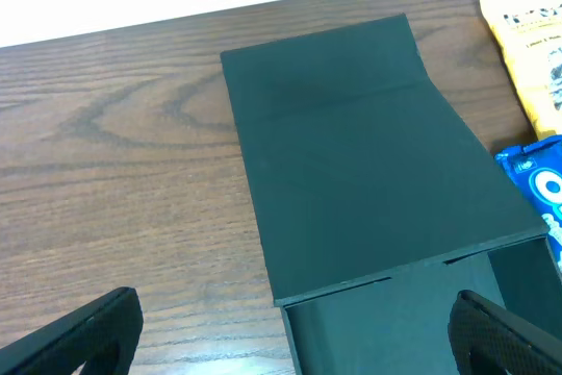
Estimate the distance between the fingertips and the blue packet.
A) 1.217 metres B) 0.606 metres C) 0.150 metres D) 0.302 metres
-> D
